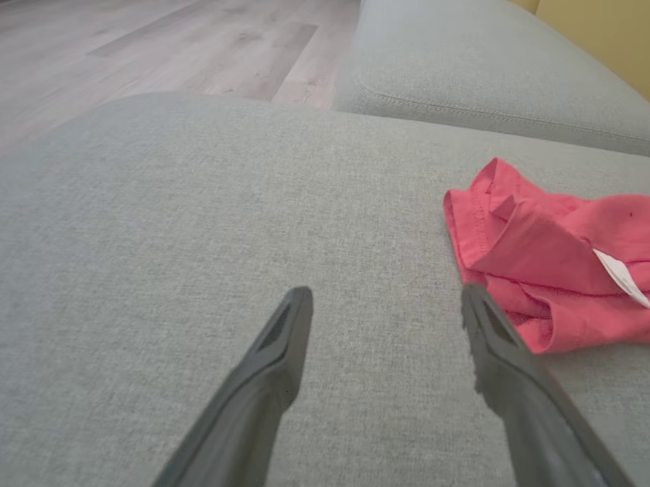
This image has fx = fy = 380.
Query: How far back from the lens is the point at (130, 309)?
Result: 0.185 meters
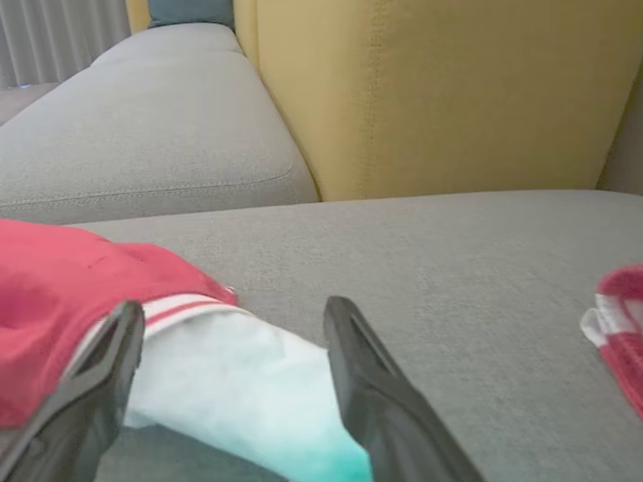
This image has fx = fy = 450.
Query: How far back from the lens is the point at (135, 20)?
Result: 2.450 meters
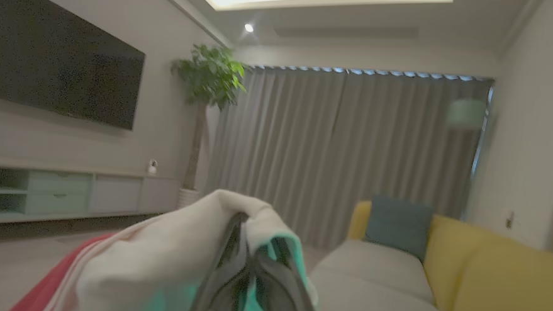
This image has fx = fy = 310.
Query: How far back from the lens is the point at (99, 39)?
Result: 2.443 meters
